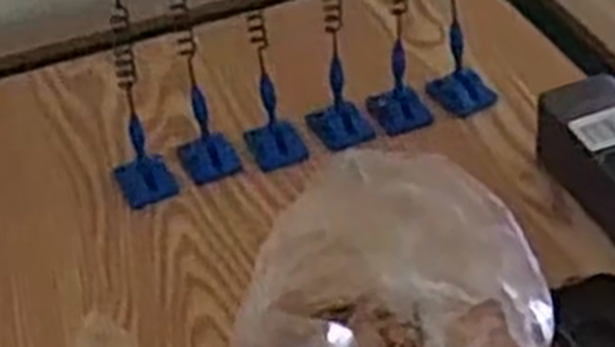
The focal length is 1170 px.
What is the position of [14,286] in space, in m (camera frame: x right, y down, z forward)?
(-0.183, 0.070, 0.728)

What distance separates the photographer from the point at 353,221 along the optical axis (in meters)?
0.682

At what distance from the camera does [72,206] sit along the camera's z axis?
78.7cm

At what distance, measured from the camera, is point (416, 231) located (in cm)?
66.5

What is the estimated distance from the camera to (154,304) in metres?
0.703

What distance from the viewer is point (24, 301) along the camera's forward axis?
716 millimetres

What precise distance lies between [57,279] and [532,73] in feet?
1.221

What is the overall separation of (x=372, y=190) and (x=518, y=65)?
0.230 meters

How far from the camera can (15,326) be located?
0.699 meters

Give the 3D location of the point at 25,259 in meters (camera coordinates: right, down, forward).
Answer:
(-0.180, 0.055, 0.746)

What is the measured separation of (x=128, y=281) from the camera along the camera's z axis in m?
0.722

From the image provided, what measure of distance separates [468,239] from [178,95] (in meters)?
0.302

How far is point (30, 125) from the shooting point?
86.8cm

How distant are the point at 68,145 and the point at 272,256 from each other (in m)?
0.259

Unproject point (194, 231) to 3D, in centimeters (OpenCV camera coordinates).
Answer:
(-7.3, 3.7, 75.3)

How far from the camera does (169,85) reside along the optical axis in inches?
34.12

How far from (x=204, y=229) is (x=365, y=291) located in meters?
0.133

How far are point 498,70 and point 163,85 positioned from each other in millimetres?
247
